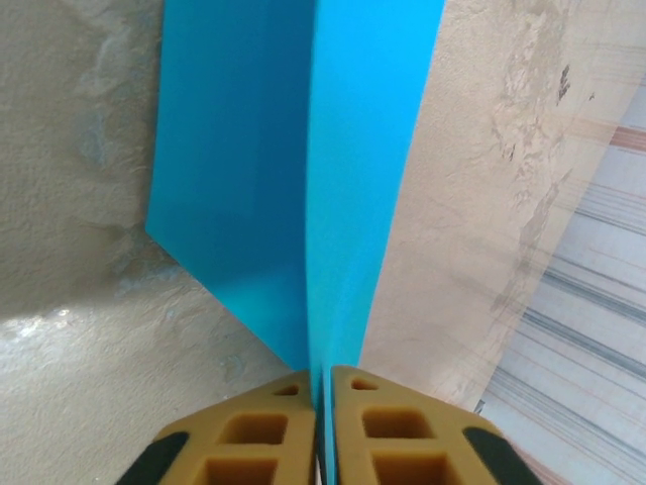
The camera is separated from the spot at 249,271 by 0.09 meters.
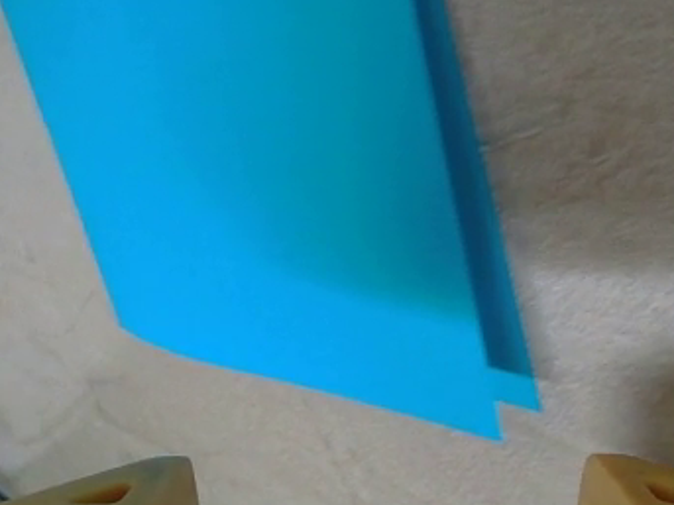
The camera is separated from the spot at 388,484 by 0.14 meters.
